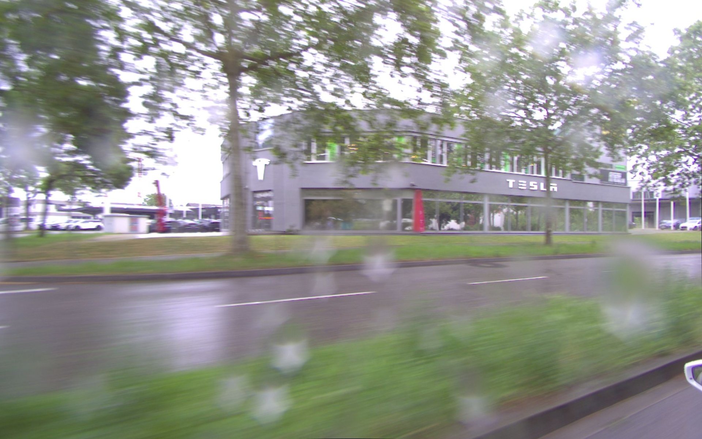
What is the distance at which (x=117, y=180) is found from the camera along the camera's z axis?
2711cm

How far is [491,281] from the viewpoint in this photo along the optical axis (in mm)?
8995

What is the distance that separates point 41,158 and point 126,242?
13.5 metres

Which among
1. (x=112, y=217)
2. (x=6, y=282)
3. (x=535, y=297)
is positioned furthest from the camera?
(x=112, y=217)

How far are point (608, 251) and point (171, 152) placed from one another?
20165 mm

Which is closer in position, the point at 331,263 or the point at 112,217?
the point at 331,263

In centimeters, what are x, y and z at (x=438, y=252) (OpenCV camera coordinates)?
(308, 107, 1303)

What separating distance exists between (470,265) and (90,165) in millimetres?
26646

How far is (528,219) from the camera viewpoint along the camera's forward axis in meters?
30.6

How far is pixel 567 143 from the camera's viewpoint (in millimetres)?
19957

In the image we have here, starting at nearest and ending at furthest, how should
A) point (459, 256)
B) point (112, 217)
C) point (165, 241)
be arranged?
1. point (459, 256)
2. point (165, 241)
3. point (112, 217)

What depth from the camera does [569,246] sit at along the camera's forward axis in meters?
17.3

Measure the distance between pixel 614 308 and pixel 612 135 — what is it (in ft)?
58.8

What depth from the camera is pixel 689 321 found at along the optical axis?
462 centimetres

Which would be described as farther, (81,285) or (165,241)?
(165,241)

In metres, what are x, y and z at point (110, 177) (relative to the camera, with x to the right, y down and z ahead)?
(-18.51, -3.29, 27.37)

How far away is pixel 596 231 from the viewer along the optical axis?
115 ft

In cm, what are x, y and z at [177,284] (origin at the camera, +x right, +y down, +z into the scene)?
(-394, 134, 804)

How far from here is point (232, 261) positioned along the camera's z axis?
32.6 feet

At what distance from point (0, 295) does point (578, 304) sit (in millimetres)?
9263

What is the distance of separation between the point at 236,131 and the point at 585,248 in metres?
16.1

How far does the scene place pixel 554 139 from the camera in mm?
19955

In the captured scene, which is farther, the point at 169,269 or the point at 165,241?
the point at 165,241
